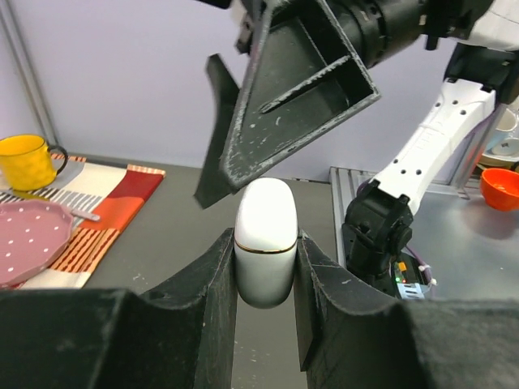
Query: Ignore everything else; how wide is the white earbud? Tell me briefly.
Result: I'd say 0.021 m.
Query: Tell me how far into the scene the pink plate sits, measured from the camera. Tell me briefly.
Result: Estimated at 0.537 m.
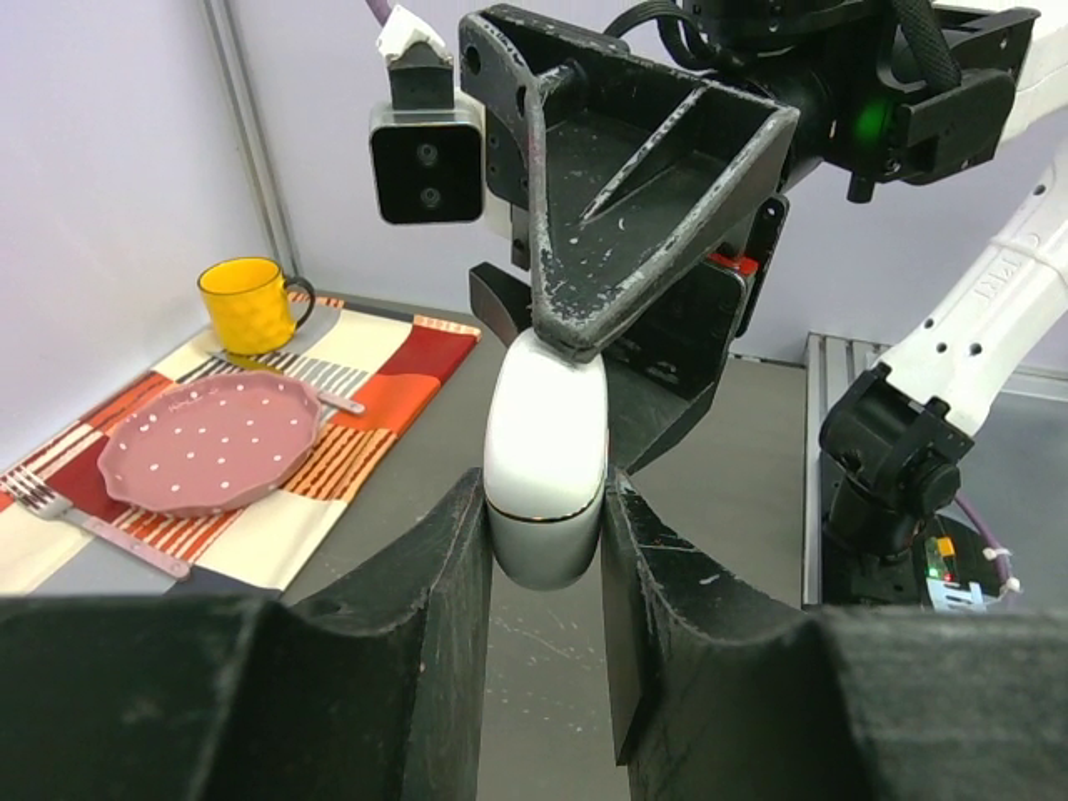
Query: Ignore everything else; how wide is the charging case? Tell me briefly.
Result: I'd say 0.022 m.
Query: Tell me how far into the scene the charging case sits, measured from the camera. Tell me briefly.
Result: Estimated at 0.115 m.
